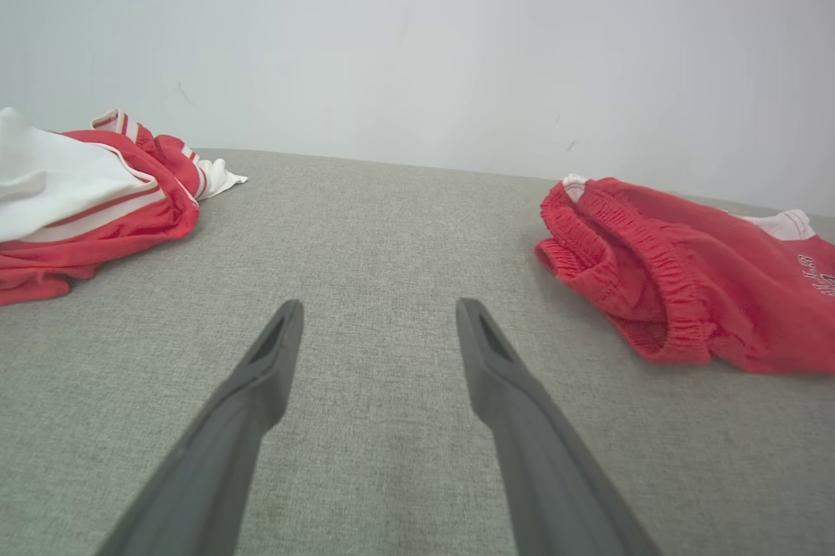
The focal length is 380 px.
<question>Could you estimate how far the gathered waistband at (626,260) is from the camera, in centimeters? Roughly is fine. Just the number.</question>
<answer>21</answer>
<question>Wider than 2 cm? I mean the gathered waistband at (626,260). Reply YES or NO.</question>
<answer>YES.</answer>
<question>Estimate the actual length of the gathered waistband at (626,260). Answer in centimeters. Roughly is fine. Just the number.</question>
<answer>12</answer>
